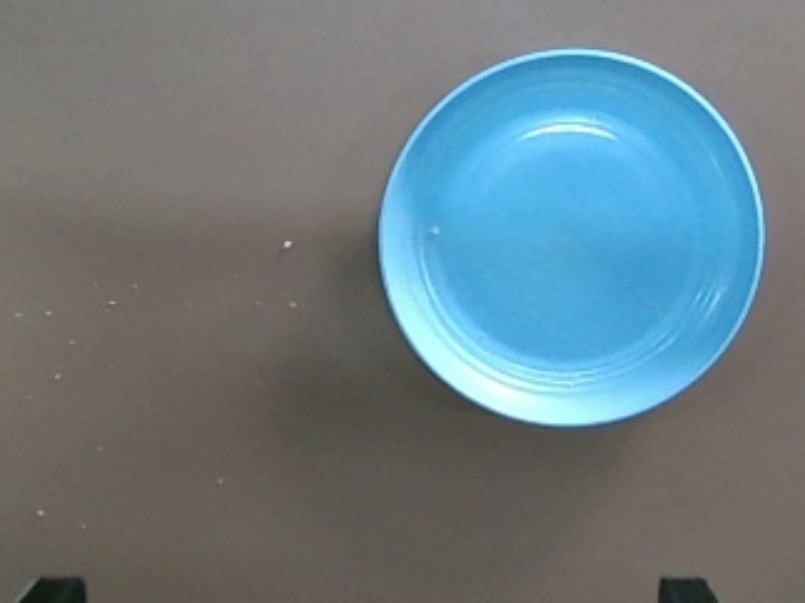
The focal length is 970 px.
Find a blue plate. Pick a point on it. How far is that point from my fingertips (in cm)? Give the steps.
Where the fingertips would meet: at (375, 597), depth ~ 16.4 cm
Blue plate: at (574, 232), depth ~ 51.6 cm
Forward = object depth - fingertip depth = 51.6 - 16.4 = 35.2 cm
Right of the fingertips ~ 8.4 cm
Down from the fingertips ~ -6.2 cm
Straight-line distance = sqrt(forward**2 + right**2 + down**2) = sqrt(35.2**2 + 8.4**2 + (-6.2)**2) = 36.7 cm
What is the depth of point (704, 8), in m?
0.503
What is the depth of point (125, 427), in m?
0.543
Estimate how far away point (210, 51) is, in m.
0.508
